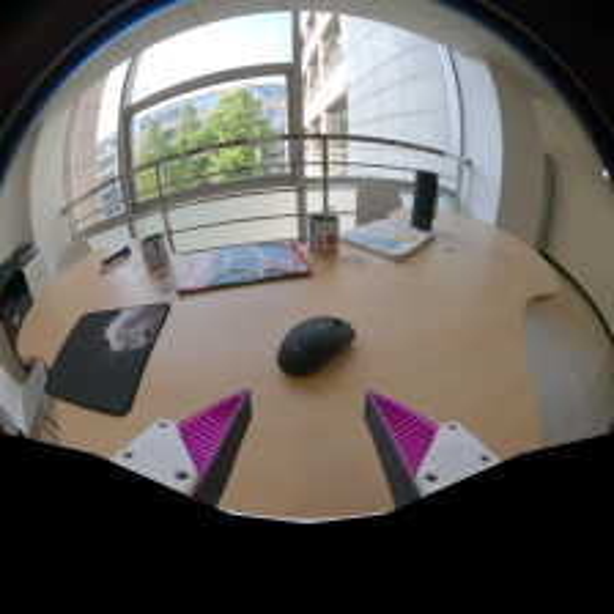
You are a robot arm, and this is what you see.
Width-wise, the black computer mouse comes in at 60 mm.
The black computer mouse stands 39 mm high.
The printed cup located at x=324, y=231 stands 86 mm high.
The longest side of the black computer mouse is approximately 96 mm.
